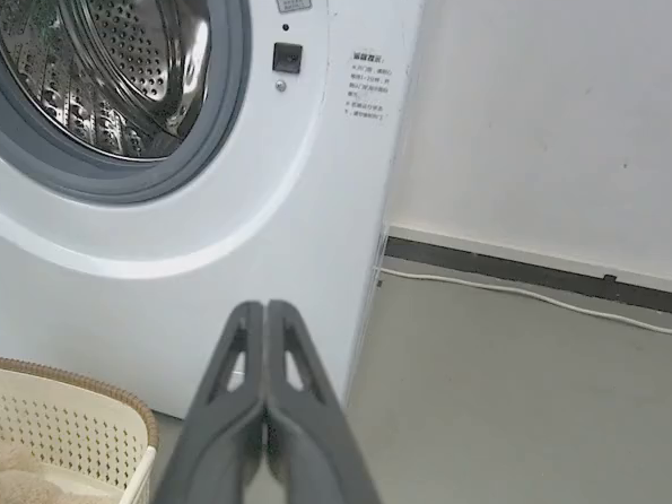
How far away does the surface at [5, 285] sit from the point where this was shot, in m? around 0.620 meters
Camera distance of the surface at [437, 228], in m? around 1.078 meters
How far back is the surface at [521, 105] relative to the surface at [25, 246], as seen by the camera, in m? around 0.359 meters
Please report the distance between the lens and the surface at [11, 458]. Give it in m. around 0.536 meters
Looking at this photo, what's the depth of the surface at [104, 424], in m? around 0.565 meters
What's the distance from my viewpoint to the surface at [657, 188], in m? around 0.968 meters
